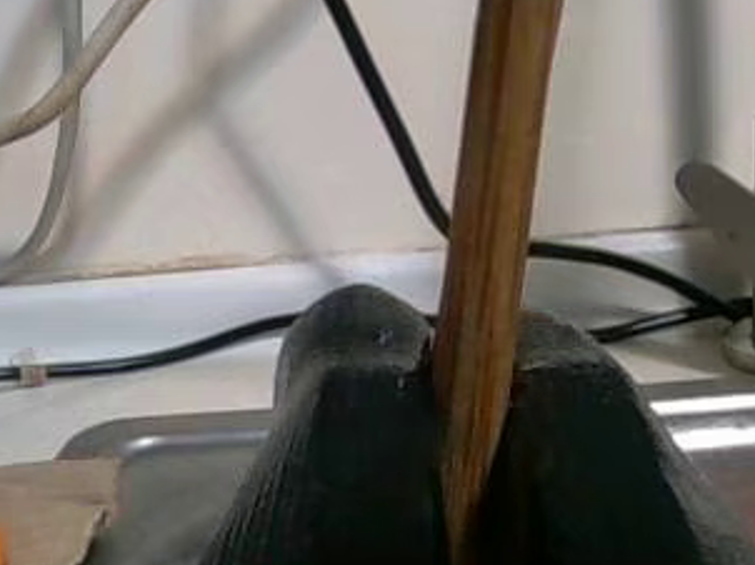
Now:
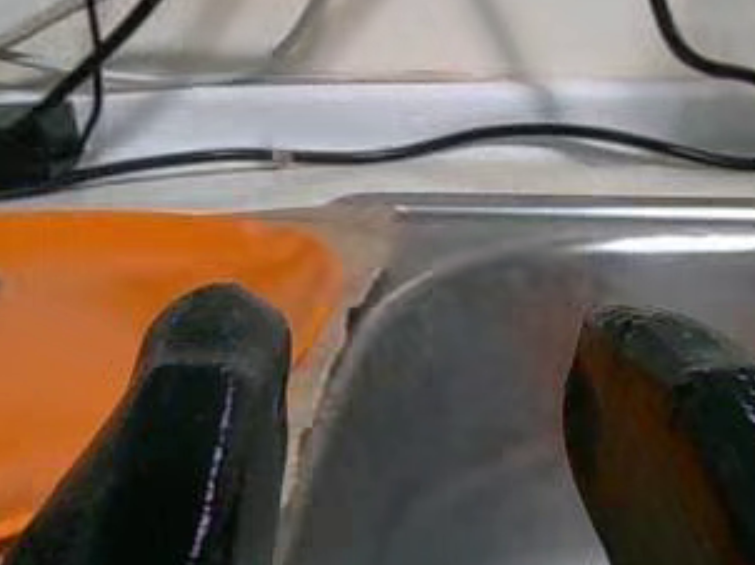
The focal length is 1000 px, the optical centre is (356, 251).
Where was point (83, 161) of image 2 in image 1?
out of view
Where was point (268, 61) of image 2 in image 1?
[18, 259]
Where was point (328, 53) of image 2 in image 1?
[88, 245]
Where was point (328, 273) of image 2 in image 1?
out of view
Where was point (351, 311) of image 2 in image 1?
out of view
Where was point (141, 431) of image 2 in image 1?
on the gripper
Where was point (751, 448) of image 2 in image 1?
on the gripper
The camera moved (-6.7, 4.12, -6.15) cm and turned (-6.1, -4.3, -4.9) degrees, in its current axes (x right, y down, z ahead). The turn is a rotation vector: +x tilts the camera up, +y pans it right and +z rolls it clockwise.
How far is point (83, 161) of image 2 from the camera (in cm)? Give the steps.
Match in image 1: out of view, so can't triangulate
Estimated depth ≈ 49.2 cm
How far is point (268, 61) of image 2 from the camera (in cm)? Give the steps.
Match in image 1: (18, 259)
Lens distortion: small
Without the rotation = (18, 259) rotated by (6.1, 4.3, 4.9) degrees = (103, 128)
Disparity in x = 103 − 268 = -165 px
Pixels from centre = 103 − 356 = -253 px
Depth = (focal length × move right − pixels from centre × move ahead) ÷ disparity = (1000 × (-6.7) − (-253) × (-6.15)) ÷ (-165) = (-6700 − 1555.95) ÷ (-165) = -8255.95 ÷ (-165) = 50.0 cm
